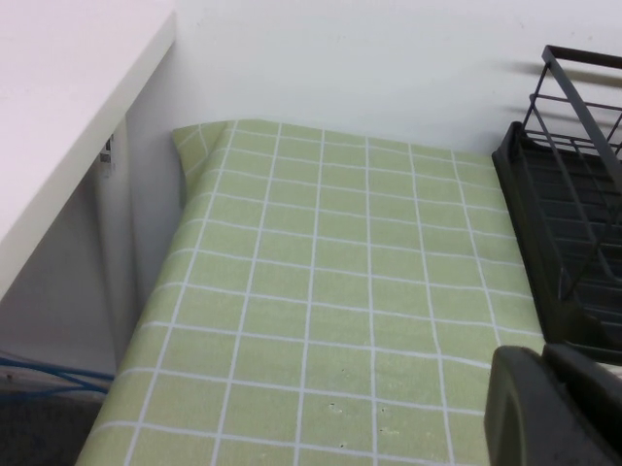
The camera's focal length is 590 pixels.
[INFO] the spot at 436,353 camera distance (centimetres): 44.5
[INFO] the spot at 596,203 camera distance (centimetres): 60.2
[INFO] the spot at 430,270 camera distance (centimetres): 52.0
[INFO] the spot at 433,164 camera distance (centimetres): 66.2
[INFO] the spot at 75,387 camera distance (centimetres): 105.8
